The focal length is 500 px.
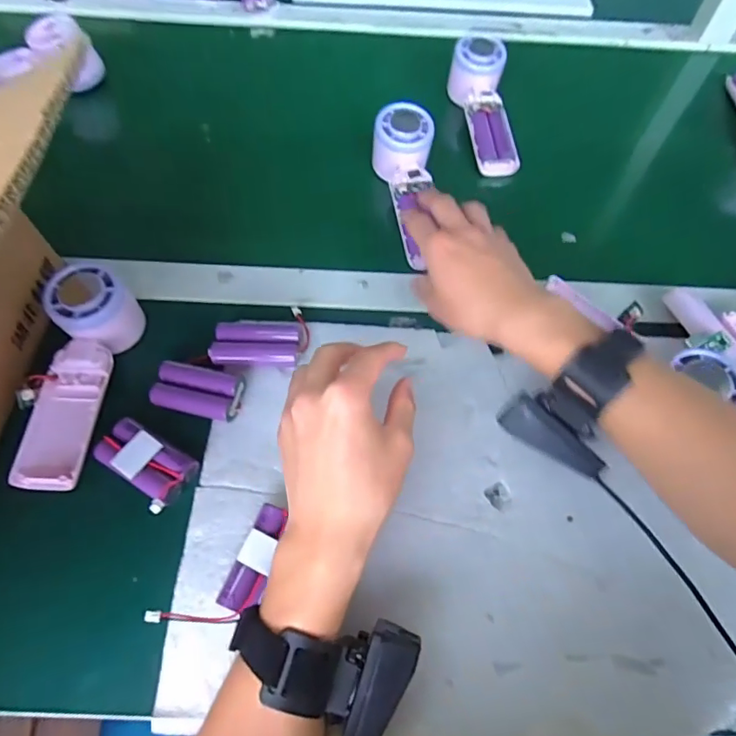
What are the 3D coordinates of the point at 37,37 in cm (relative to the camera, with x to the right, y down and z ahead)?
(-35.4, -35.4, 54.0)

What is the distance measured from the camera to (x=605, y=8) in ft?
2.95

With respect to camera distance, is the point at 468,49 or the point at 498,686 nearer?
the point at 498,686

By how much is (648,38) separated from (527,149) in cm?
19.2

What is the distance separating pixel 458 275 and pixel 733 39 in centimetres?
62.1

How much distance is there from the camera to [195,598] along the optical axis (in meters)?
0.32

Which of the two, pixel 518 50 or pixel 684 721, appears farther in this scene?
pixel 518 50

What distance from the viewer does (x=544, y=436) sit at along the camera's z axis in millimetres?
330

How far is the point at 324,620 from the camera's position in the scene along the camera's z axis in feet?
0.86

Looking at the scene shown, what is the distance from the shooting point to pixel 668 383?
27.9 centimetres

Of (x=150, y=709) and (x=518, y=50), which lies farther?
(x=518, y=50)

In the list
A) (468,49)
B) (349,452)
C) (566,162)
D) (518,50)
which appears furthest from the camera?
(566,162)

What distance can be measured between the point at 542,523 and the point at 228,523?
21.7 cm

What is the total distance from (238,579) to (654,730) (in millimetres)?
258

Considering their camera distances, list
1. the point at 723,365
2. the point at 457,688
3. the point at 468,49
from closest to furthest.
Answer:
the point at 457,688 < the point at 723,365 < the point at 468,49

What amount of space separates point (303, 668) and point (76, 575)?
178 millimetres

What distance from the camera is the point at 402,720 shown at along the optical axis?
0.961ft

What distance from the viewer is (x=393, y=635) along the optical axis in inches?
10.89

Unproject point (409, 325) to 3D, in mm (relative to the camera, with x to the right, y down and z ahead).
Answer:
(36, -36, 436)

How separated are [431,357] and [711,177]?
639 millimetres

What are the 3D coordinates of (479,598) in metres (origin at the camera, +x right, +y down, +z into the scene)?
(0.073, 0.150, 0.328)

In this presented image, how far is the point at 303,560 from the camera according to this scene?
0.27 meters

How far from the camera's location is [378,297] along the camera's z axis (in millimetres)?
447
